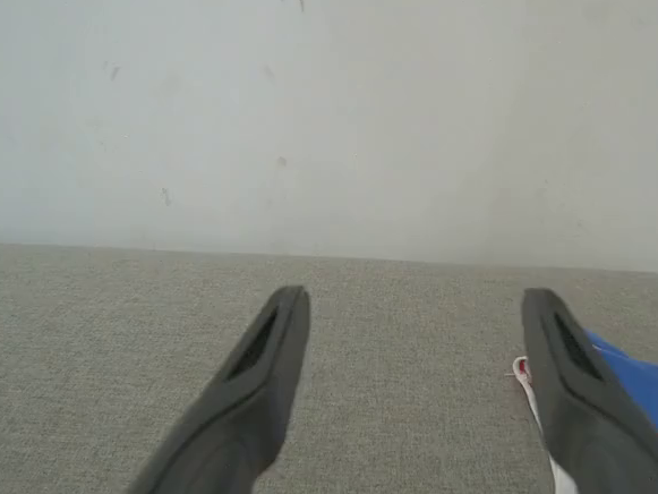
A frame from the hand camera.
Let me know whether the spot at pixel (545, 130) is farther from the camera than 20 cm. yes
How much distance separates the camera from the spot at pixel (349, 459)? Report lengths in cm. 28.7 cm
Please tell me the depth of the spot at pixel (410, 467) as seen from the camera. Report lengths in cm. 28.0 cm
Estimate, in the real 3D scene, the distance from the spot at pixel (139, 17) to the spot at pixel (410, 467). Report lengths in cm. 45.8 cm
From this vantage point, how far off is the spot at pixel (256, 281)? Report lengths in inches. 17.6 in
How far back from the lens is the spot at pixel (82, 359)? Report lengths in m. 0.359 m
